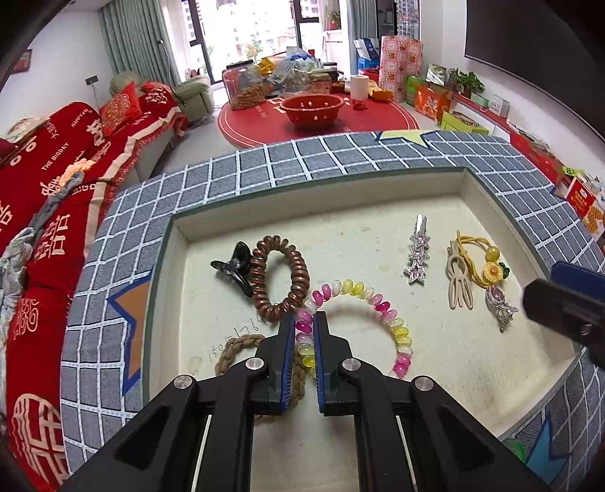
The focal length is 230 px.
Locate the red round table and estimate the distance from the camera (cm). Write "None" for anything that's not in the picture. (264, 127), 62.4 cm
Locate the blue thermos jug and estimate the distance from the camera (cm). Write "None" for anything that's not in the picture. None
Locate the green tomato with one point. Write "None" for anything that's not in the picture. None
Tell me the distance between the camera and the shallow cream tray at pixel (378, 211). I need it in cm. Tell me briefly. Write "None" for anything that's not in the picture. Looks like 19.6 cm.
